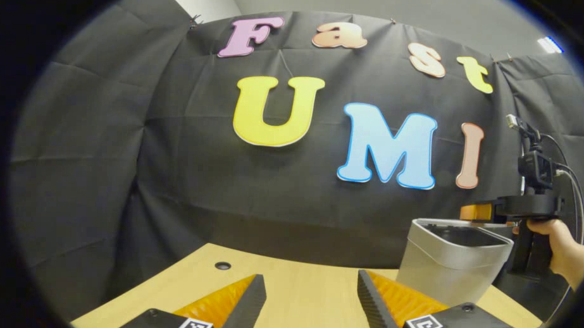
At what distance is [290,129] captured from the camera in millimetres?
743

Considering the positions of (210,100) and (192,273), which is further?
(210,100)

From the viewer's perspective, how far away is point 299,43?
31.17 inches

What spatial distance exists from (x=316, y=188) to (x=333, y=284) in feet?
1.273

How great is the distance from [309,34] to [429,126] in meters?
0.723

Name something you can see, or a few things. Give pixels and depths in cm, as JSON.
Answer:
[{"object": "bin", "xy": [453, 260], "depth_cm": 22.2}]

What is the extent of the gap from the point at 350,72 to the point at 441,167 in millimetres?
575

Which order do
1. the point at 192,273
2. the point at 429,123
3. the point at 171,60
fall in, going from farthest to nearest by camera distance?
1. the point at 171,60
2. the point at 429,123
3. the point at 192,273

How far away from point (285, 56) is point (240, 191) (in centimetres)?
68.2

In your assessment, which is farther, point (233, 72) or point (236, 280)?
point (233, 72)

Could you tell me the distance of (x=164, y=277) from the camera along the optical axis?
42.7 centimetres

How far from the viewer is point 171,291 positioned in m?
0.373

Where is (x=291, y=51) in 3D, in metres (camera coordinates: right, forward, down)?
(-0.014, 0.789, -0.584)

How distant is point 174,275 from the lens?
0.453m

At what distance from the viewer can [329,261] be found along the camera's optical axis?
676 millimetres

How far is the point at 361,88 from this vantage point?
72.9 cm

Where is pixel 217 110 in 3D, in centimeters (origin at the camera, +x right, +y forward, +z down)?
(-31.4, 79.6, -26.5)

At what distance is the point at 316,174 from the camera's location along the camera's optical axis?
2.348ft
